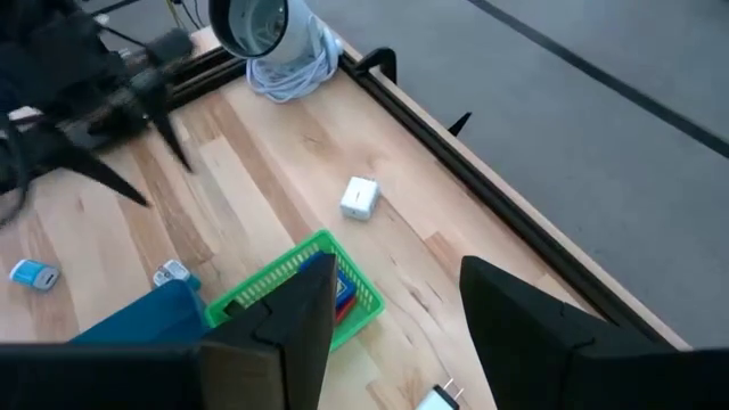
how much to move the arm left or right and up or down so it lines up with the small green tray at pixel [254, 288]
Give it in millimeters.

left: 131, then down: 167

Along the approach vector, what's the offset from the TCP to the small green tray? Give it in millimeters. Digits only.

248

